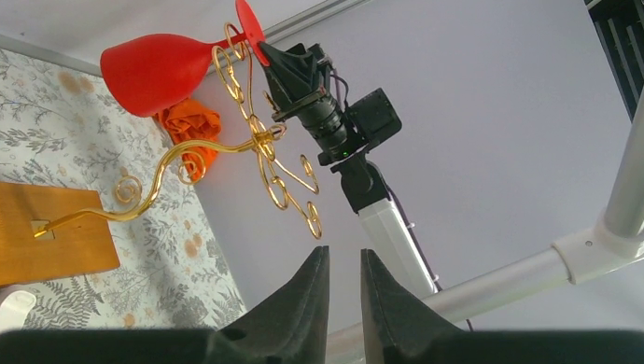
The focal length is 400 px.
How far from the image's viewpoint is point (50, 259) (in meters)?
0.505

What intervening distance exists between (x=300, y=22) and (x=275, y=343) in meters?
0.957

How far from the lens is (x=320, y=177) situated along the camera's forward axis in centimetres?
97.1

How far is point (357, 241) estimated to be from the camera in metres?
0.961

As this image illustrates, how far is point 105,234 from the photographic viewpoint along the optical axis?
1.970ft

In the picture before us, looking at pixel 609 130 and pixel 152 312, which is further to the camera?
pixel 609 130

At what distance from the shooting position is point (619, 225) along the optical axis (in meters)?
0.181

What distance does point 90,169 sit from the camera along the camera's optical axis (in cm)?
65.8

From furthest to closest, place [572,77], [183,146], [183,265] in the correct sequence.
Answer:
1. [572,77]
2. [183,265]
3. [183,146]

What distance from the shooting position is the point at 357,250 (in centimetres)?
96.2

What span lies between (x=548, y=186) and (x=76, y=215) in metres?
0.881

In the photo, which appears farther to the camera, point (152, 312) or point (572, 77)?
point (572, 77)

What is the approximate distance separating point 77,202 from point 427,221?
2.213ft

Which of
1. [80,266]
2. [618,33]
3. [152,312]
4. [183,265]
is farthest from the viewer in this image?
[618,33]

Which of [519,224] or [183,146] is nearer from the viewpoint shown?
[183,146]

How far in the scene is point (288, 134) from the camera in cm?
97.7

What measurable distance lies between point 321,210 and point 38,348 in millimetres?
942

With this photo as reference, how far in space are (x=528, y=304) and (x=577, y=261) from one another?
81.0 cm

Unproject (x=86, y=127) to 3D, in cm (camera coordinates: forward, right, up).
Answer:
(69.0, -38.5, 8.8)

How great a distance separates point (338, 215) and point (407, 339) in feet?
2.955

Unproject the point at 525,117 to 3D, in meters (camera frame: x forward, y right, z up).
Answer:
(0.866, 0.453, 0.144)

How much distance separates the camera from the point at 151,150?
84.3cm

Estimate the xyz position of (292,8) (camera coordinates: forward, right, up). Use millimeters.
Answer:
(903, -62, 378)
